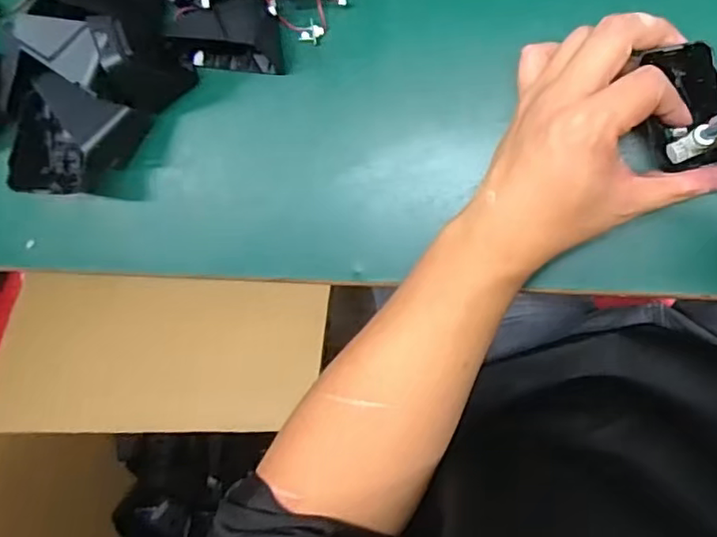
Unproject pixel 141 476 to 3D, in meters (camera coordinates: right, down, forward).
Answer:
(-0.255, 0.252, 0.855)

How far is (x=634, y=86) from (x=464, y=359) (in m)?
0.18

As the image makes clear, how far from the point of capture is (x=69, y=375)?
718mm

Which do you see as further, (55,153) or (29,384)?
(29,384)

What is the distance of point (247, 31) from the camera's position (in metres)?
0.40

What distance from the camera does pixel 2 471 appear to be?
692 mm

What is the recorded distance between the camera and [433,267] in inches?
14.32

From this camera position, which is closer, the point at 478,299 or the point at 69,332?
the point at 478,299

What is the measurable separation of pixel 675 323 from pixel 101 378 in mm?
594

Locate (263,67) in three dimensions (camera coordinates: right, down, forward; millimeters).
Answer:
(-60, -137, 424)

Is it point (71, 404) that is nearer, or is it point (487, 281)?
point (487, 281)

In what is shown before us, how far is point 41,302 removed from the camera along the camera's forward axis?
0.69 m

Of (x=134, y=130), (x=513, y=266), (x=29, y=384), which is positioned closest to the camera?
(x=513, y=266)

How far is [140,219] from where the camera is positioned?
1.609 ft

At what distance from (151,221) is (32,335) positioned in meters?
0.28

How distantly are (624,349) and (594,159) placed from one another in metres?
0.18

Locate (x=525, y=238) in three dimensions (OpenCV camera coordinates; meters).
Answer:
(0.096, -0.017, 0.337)

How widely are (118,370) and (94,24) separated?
1.471 feet

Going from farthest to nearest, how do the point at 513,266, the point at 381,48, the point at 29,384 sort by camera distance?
the point at 29,384
the point at 381,48
the point at 513,266

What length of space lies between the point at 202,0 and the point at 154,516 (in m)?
0.65

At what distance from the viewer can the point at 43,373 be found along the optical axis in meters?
0.70

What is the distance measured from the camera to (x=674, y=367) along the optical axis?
385mm

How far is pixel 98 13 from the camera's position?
0.39 meters
